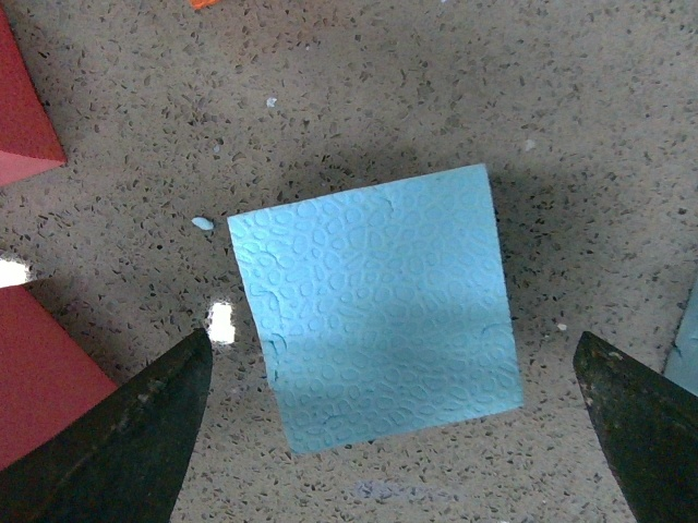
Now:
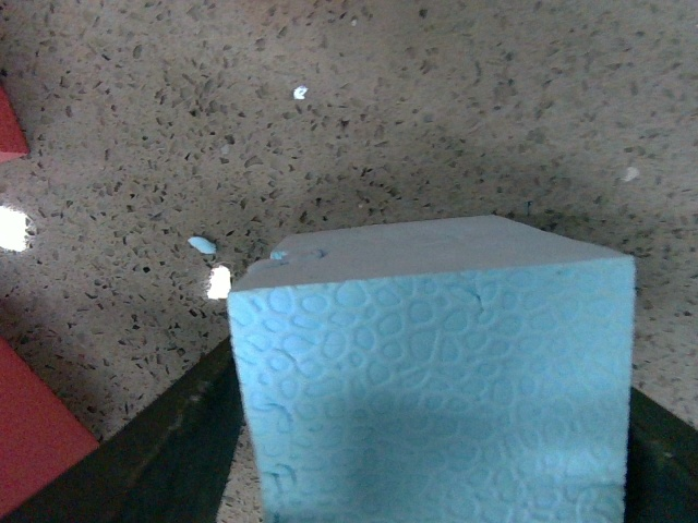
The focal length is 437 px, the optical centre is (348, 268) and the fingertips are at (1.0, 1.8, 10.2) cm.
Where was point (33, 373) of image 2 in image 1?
[70, 340]
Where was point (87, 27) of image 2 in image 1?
[109, 66]
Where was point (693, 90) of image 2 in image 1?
[566, 79]
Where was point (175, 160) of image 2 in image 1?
[178, 160]
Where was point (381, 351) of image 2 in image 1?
[331, 245]
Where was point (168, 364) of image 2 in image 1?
[179, 323]
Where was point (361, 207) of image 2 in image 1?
[324, 185]
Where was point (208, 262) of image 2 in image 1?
[208, 237]
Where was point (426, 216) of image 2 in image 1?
[372, 184]
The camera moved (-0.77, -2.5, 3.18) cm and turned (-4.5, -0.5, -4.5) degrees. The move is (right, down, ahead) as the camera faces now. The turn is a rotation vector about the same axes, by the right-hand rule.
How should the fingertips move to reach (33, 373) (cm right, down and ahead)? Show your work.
In image 1: (70, 340)
Lens distortion: small
With the camera's turn undone = (70, 340) rotated by (4.5, 0.5, 4.5) degrees = (74, 283)
Disparity in y = 283 - 373 = -90 px
Pixels from centre = 283 - 268 = 15 px
Depth = (focal length * move down - pixels from centre * move ahead) / disparity = (437 * (-2.5) - 15 * 3.18) / (-90) = (-1092.5 - 47.7) / (-90) = -1140.2 / (-90) = 12.7 cm
Right of the camera ~ -9.3 cm
Down from the camera ~ 3.1 cm
From the fingertips = (right, down, depth) - fingertips = (-9.3, 3.1, 12.7) - (1.0, 1.8, 10.2) = (-10.3, 1.3, 2.5) cm
Between the fingers? no
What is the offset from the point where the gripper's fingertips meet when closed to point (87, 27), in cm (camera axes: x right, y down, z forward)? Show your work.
In image 1: (109, 66)
Lens distortion: small
With the camera's turn undone = (109, 66) rotated by (4.5, 0.5, 4.5) degrees = (122, 5)
Disparity in x = 122 - 87 = 35 px
Pixels from centre = 122 - 348 = -226 px
Depth = (focal length * move right - pixels from centre * move ahead) / disparity = (437 * (-0.77) - (-226) * 3.18) / 35 = (-336.49 - (-718.68)) / 35 = 382.19 / 35 = 10.9 cm
Right of the camera = (x - centre x) * depth / focal length = (87 - 348) * 10.9 / 437 = -6.5 cm
Down from the camera = (y - centre y) * depth / focal length = (27 - 268) * 10.9 / 437 = -6.0 cm
From the fingertips = (right, down, depth) - fingertips = (-6.5, -6.0, 10.9) - (1.0, 1.8, 10.2) = (-7.5, -7.8, 0.7) cm
Between the fingers? no
